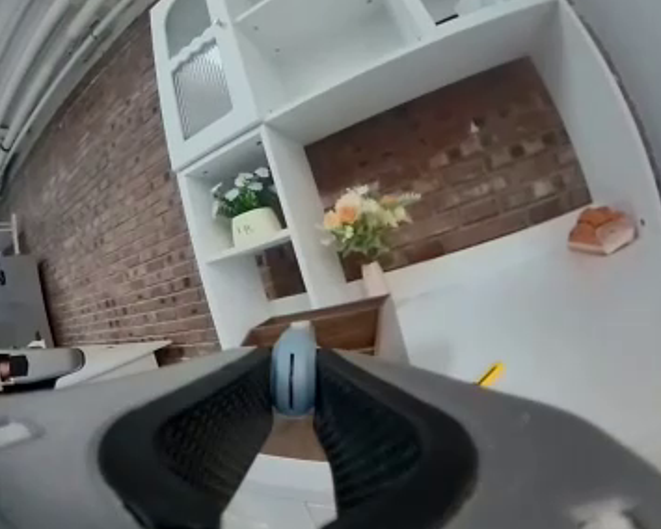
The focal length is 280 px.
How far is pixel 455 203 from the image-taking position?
760mm

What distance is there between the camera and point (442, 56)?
1.592 ft

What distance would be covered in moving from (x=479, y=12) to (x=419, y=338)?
0.62 m

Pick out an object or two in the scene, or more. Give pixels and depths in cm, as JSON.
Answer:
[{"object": "box", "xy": [332, 328], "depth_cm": 34.7}]

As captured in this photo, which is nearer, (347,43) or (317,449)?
(317,449)

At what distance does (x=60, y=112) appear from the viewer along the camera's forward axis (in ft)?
4.37

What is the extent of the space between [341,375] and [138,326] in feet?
5.01

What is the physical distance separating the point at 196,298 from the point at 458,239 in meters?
0.99

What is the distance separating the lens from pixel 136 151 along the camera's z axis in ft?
3.60

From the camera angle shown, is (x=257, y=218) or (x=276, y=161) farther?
(x=257, y=218)

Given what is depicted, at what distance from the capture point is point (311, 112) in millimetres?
581

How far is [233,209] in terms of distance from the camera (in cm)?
66.5

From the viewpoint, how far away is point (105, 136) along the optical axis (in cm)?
116.7

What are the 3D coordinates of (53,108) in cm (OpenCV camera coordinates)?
(-217.5, -112.7, 135.4)

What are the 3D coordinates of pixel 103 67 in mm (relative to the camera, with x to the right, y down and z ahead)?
(-1409, -1173, 1130)

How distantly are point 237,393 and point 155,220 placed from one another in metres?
1.29

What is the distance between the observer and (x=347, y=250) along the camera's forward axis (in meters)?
0.60
